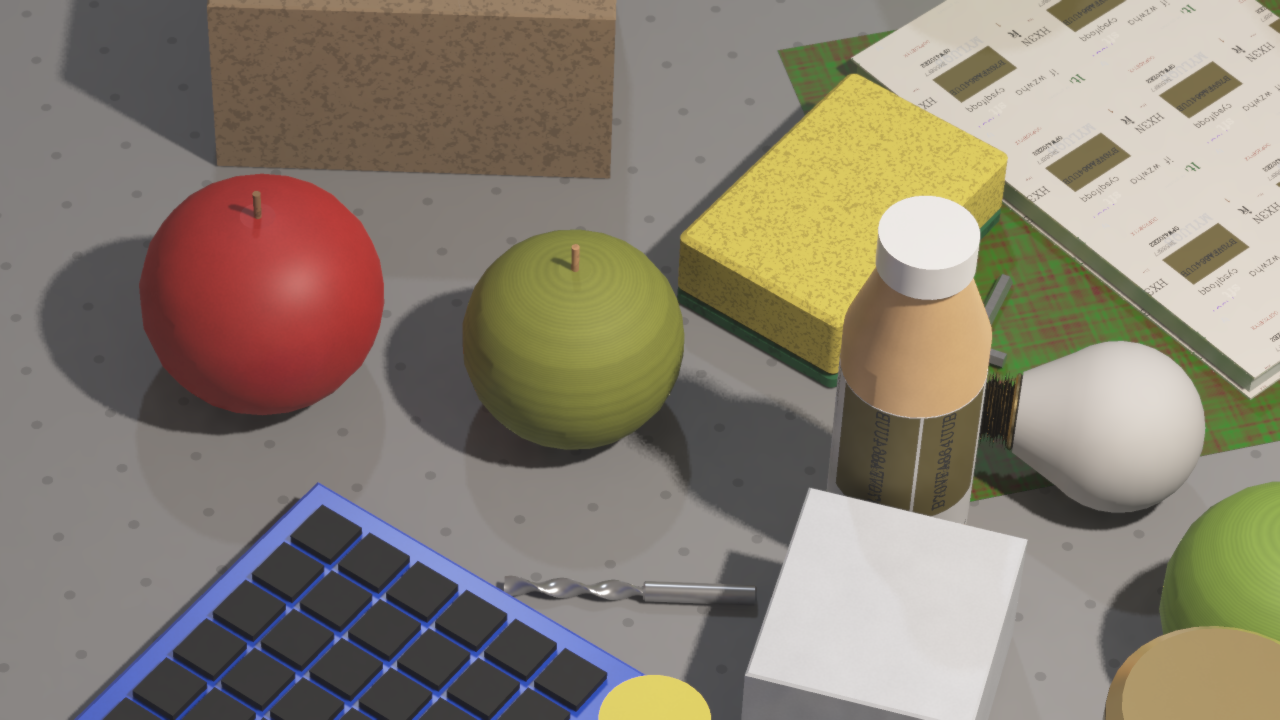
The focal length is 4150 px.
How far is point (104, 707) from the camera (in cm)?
125.7
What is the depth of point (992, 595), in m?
1.252
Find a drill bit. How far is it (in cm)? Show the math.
Location: (646, 590)
Edge pixels: (504, 585), (756, 595)
Size in the image = √((756 - 504)² + (595 - 585)²) = 252 px
Real size ≈ 7.9 cm
Depth = focal length · real size / size in the image = 4150 · 7.9 / 252 = 130.1 cm
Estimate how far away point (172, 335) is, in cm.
131.5
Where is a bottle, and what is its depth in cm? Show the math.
Location: (914, 366)
Edge pixels: (841, 346), (987, 365)
Size in the image = √((987 - 841)² + (365 - 346)²) = 147 px
Real size ≈ 4.4 cm
Depth = focal length · real size / size in the image = 4150 · 4.4 / 147 = 124.2 cm
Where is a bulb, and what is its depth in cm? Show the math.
Location: (1102, 424)
Edge pixels: (1027, 370), (1191, 471)
Size in the image = √((1191 - 1027)² + (471 - 370)²) = 193 px
Real size ≈ 6.1 cm
Depth = focal length · real size / size in the image = 4150 · 6.1 / 193 = 131.2 cm
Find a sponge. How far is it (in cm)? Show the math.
Location: (825, 219)
Edge pixels: (735, 334), (944, 121)
Size in the image = √((944 - 735)² + (334 - 121)²) = 298 px
Real size ≈ 10.5 cm
Depth = focal length · real size / size in the image = 4150 · 10.5 / 298 = 146.2 cm
